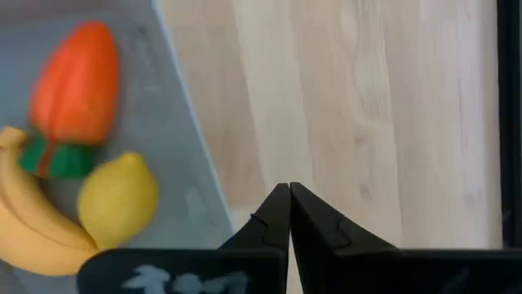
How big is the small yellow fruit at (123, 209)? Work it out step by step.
Physical span ≈ 4.2 cm
Edge pixels: (96, 167), (139, 233)
Apparent span = sqrt((139 - 96)^2 + (233 - 167)^2) = 79 px
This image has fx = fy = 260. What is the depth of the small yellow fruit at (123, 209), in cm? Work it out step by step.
Distance from the camera = focal length * physical span / apparent span = 260 * 4.2 / 79 = 13.8 cm
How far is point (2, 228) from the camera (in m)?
0.121
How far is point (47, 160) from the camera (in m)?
0.131
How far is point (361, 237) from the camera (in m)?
0.062
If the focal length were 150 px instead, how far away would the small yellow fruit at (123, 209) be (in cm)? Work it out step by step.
Distance from the camera = focal length * physical span / apparent span = 150 * 4.2 / 79 = 8.0 cm
